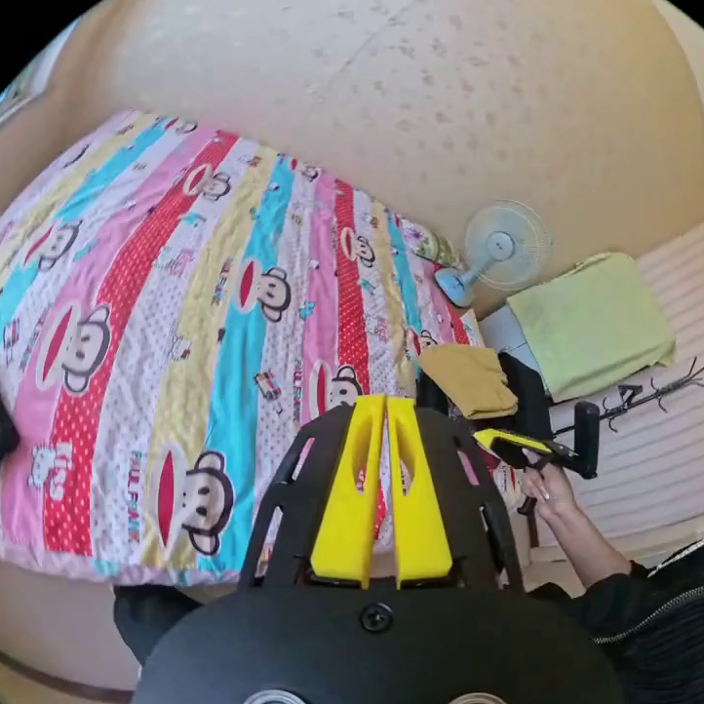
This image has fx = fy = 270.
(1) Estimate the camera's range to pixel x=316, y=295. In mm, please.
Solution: 935
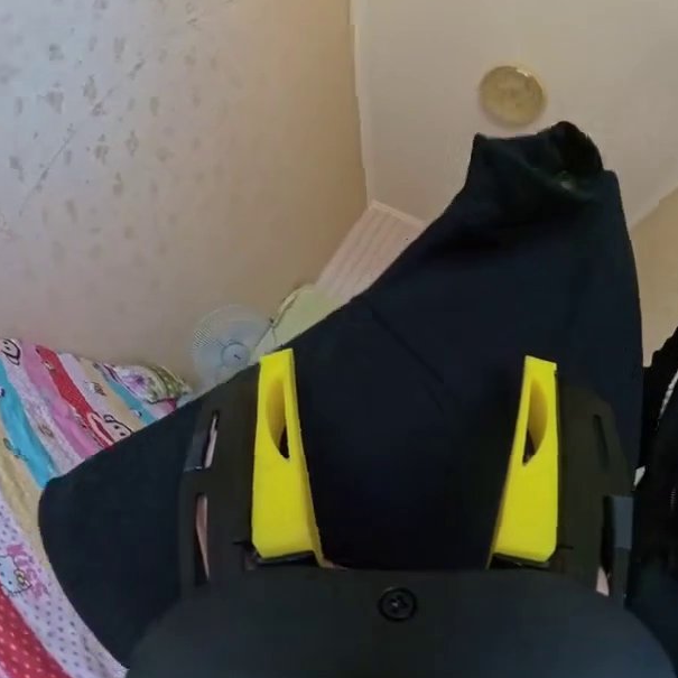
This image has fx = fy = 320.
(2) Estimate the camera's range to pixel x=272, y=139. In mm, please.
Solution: 1737
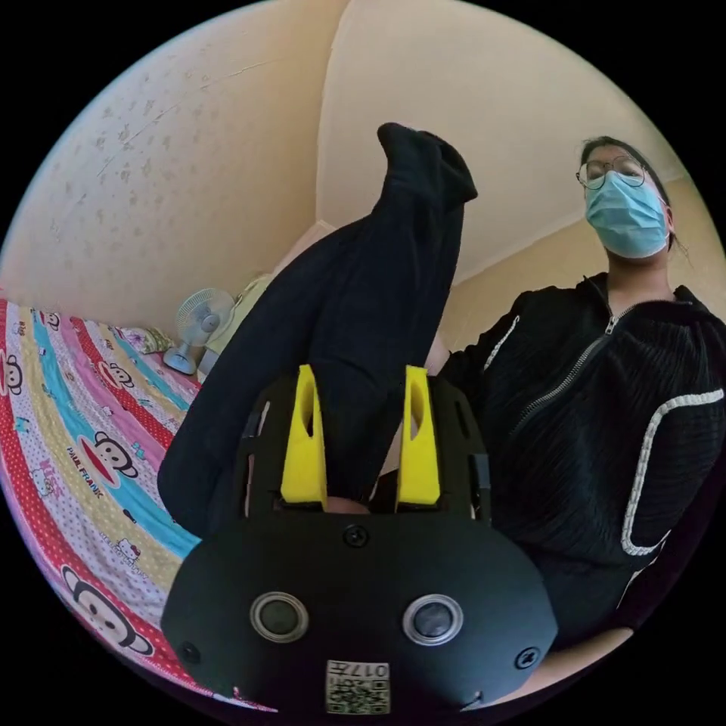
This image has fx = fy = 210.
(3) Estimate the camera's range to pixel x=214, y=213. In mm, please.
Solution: 1137
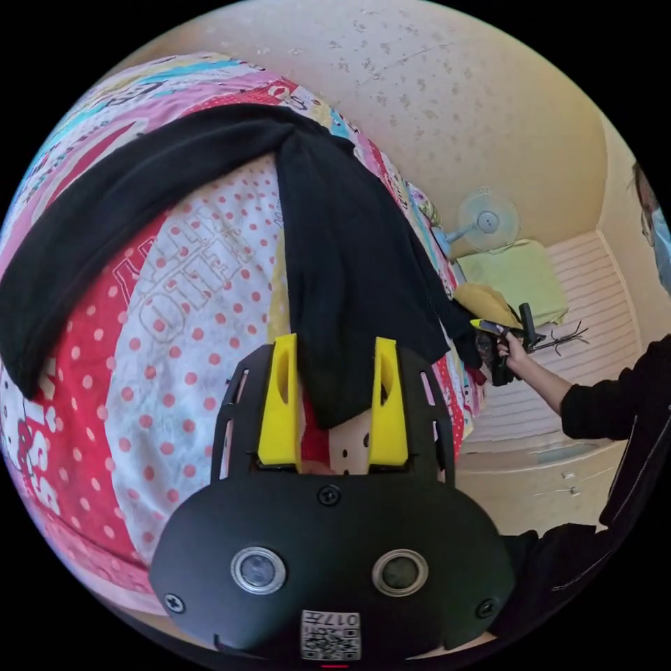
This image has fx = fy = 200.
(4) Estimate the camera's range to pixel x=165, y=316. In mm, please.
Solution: 114
